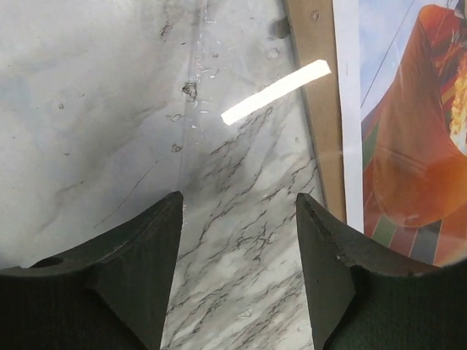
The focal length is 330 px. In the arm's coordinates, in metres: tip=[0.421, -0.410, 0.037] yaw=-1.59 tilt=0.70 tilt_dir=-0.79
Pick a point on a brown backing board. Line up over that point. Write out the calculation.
Brown backing board: pixel (311, 95)
Going straight down, the gripper lands at: (223, 186)
Offset right in the picture ≈ 0.049 m
Offset up in the picture ≈ 0.040 m
Picture right, in the arm's axes = (cos(yaw), sin(yaw)) = (cos(-1.59), sin(-1.59)) = (-0.019, -1.000)
Picture up, in the arm's axes = (-sin(yaw), cos(yaw)) = (1.000, -0.019)
Move = offset right * picture right + offset up * picture up = 0.049 * (-0.019, -1.000) + 0.040 * (1.000, -0.019) = (0.039, -0.050) m
New position = tip + move = (0.421, -0.410) + (0.039, -0.050) = (0.460, -0.460) m
Length of the move = sqrt(0.039^2 + (-0.050)^2) = 0.063 m
Lined up before the move (within 0.02 m)? 0.063 >= 0.02, so no
